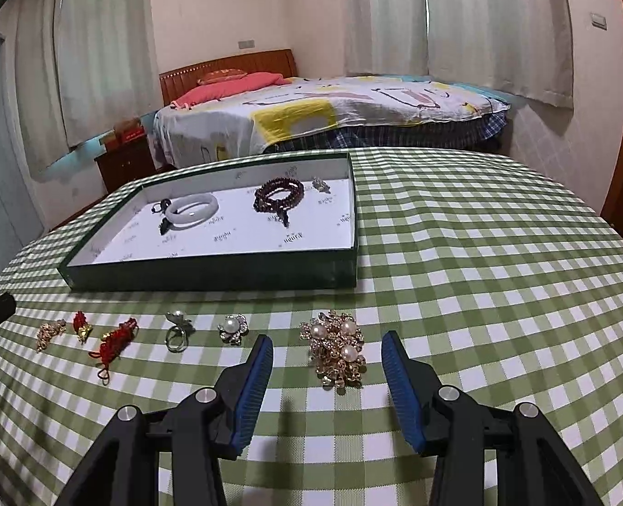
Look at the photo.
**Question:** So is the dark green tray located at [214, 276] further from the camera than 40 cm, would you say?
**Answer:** Nope.

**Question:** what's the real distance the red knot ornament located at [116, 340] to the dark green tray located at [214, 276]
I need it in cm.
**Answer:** 9.6 cm.

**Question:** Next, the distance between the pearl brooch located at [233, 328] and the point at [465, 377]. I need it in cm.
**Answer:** 14.6 cm.

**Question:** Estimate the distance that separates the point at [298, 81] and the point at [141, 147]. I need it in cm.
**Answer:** 144.2 cm.

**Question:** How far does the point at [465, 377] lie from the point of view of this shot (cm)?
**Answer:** 12.8 cm.

